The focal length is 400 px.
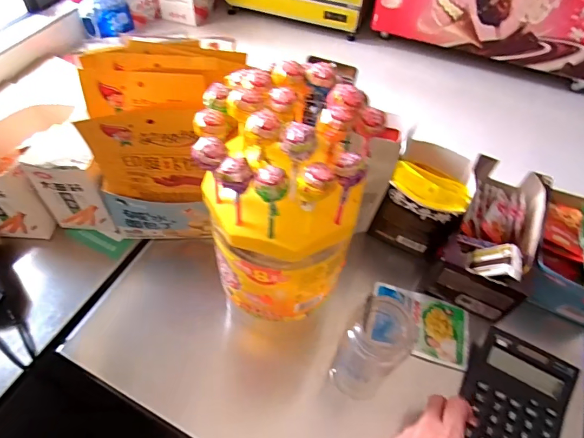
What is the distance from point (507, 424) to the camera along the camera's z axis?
0.451 meters

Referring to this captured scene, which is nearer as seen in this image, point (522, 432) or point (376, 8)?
point (522, 432)

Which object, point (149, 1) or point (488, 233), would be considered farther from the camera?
point (149, 1)

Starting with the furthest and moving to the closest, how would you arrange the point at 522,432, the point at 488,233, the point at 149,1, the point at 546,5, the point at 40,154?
the point at 149,1, the point at 546,5, the point at 488,233, the point at 40,154, the point at 522,432

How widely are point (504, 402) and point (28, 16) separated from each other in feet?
8.145

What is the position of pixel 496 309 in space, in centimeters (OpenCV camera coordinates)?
(25.7, 11.3, 51.4)

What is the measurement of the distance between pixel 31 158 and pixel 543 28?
94.76 inches

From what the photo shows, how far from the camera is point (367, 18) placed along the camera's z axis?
2276mm

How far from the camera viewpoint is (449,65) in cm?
232.9

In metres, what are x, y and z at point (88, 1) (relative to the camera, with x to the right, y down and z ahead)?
(-1.063, -1.135, 2.014)

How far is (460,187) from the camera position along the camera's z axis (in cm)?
50.4

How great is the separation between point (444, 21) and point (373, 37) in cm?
39.2

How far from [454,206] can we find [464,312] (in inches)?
6.08

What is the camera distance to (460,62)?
2290mm

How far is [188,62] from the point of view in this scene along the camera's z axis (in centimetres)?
46.0

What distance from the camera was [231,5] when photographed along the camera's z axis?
7.645 feet

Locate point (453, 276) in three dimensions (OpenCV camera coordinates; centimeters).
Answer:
(20.3, 7.2, 51.0)

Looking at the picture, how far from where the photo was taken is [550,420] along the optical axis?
453 mm

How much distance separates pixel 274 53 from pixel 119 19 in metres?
0.933

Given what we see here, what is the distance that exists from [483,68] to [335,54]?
84.7cm

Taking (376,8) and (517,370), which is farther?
(376,8)

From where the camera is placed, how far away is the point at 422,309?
544mm

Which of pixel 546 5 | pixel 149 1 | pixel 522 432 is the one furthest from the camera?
pixel 149 1
